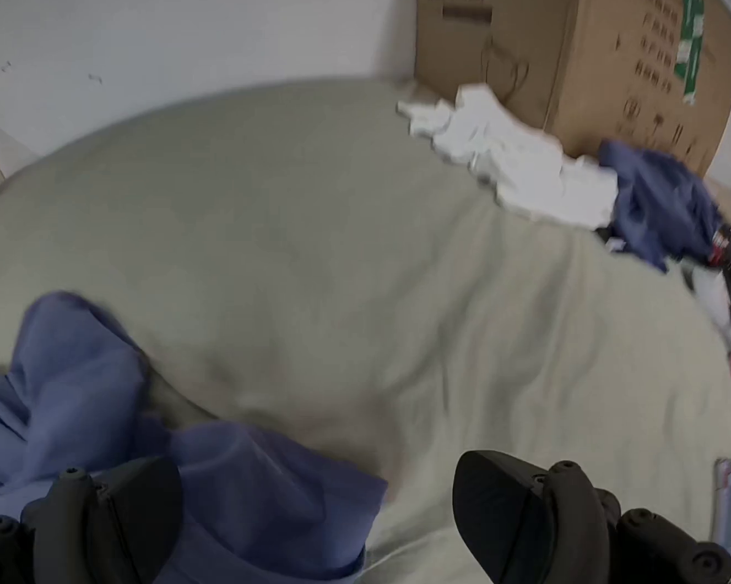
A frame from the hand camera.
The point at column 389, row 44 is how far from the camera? about 0.710 meters
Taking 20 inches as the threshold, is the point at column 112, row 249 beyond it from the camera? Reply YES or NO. NO
